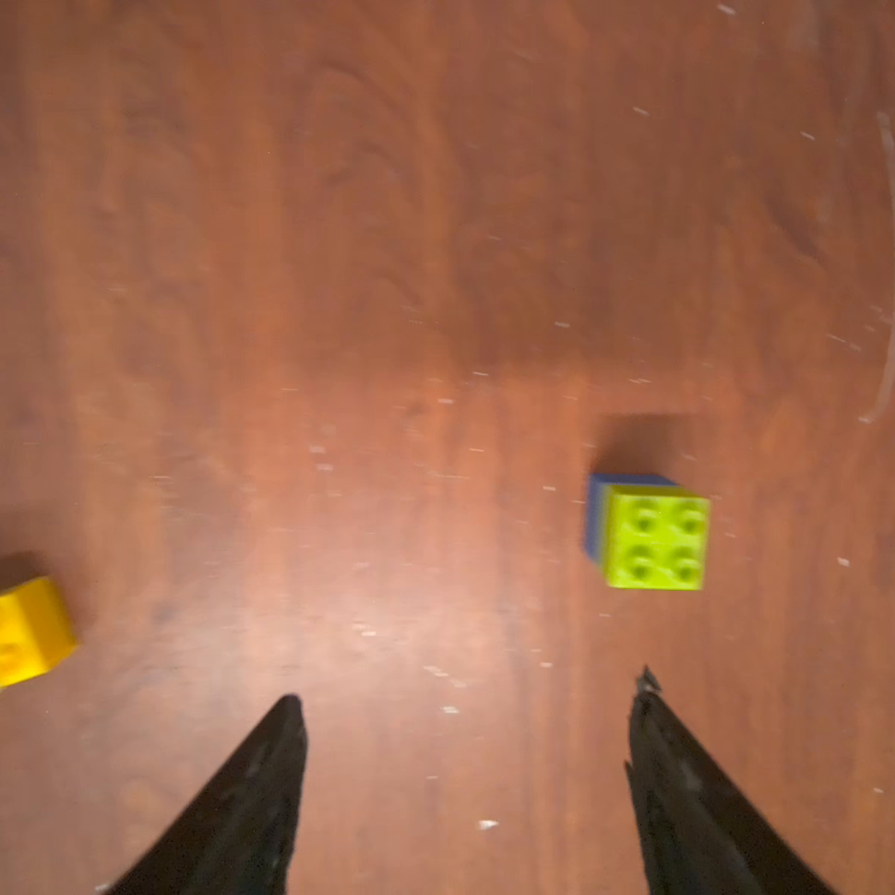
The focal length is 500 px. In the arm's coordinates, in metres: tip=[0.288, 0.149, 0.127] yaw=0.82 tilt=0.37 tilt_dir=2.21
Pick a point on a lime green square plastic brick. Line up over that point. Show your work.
Lime green square plastic brick: pixel (656, 517)
Going straight down, the gripper lands at: (463, 543)
Gap right in the picture ≈ 0.064 m
Gap up in the picture ≈ 0.020 m
Picture right, in the arm's axes = (cos(yaw), sin(yaw)) = (cos(0.82), sin(0.82)) = (0.682, 0.731)
Picture up, in the arm's axes = (-sin(yaw), cos(yaw)) = (-0.731, 0.682)
Move = gap right * picture right + gap up * picture up = 0.064 * (0.682, 0.731) + 0.020 * (-0.731, 0.682) = (0.029, 0.060) m
Goal = tip + move = (0.288, 0.149) + (0.029, 0.060) = (0.317, 0.209) m
Length of the move = sqrt(0.029^2 + 0.060^2) = 0.067 m
Lined up to begin with (within 0.02 m)? 0.067 >= 0.02, so no
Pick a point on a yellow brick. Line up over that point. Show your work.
Yellow brick: pixel (20, 626)
Going straight down, the gripper lands at: (463, 543)
Gap right in the picture ≈ -0.164 m
Gap up in the picture ≈ -0.024 m
Picture right, in the arm's axes = (cos(yaw), sin(yaw)) = (cos(0.82), sin(0.82)) = (0.682, 0.731)
Picture up, in the arm's axes = (-sin(yaw), cos(yaw)) = (-0.731, 0.682)
Move = gap right * picture right + gap up * picture up = -0.164 * (0.682, 0.731) + (-0.024) * (-0.731, 0.682) = (-0.094, -0.136) m
Goal = tip + move = (0.288, 0.149) + (-0.094, -0.136) = (0.194, 0.013) m
Length of the move = sqrt((-0.094)^2 + (-0.136)^2) = 0.165 m
Lined up to begin with (within 0.02 m)? 0.165 >= 0.02, so no
